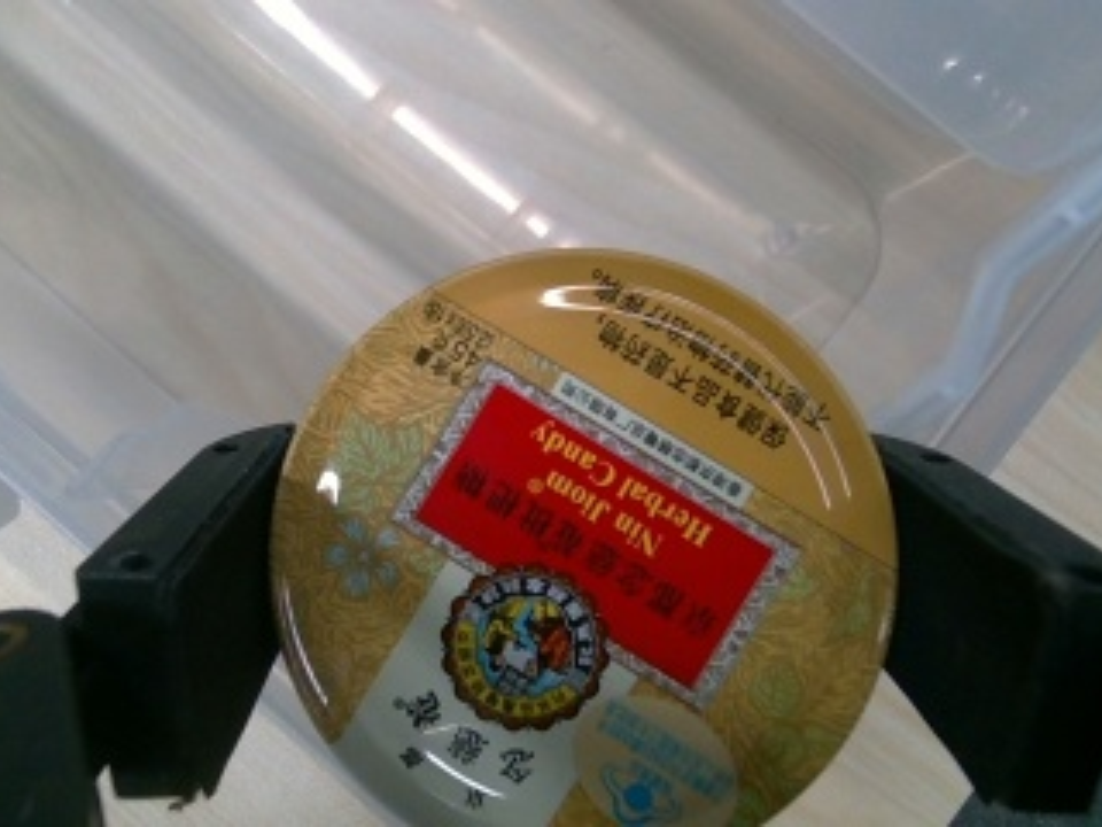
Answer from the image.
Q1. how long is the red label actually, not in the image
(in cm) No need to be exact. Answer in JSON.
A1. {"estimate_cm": 3}

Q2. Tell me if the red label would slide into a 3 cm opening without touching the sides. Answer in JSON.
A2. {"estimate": true}

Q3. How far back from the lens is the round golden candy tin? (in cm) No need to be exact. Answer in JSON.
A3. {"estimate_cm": 8}

